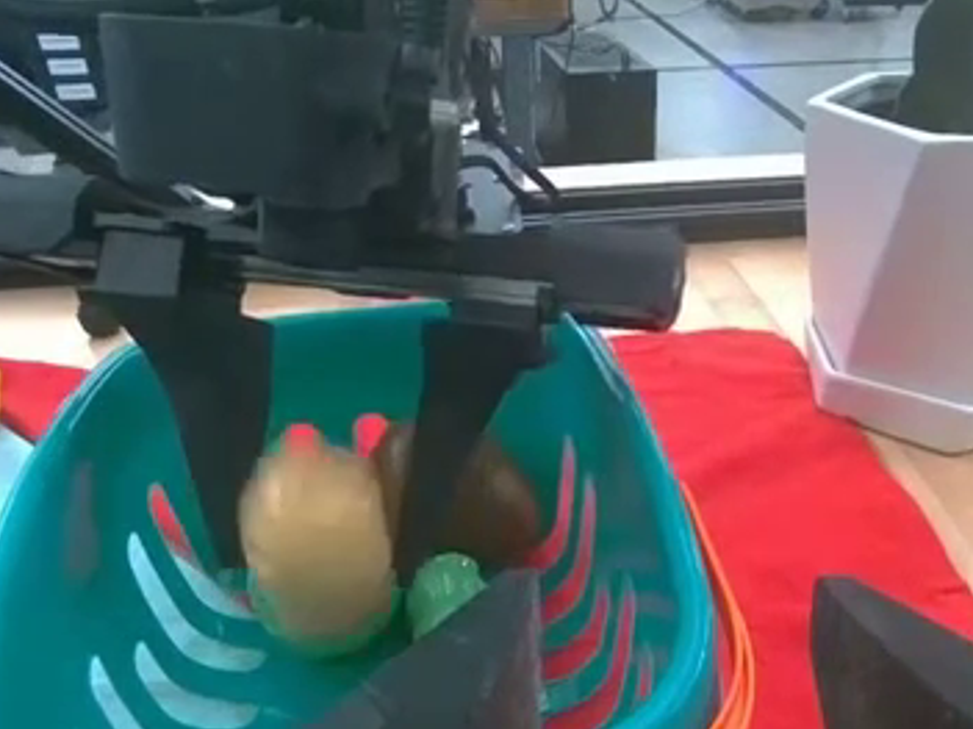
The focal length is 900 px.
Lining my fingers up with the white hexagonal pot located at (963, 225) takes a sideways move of 5 inches to the right.
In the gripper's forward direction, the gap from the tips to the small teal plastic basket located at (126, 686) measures 5 inches.
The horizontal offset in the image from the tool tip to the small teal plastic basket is 6 inches to the left.
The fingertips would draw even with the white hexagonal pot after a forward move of 11 inches.
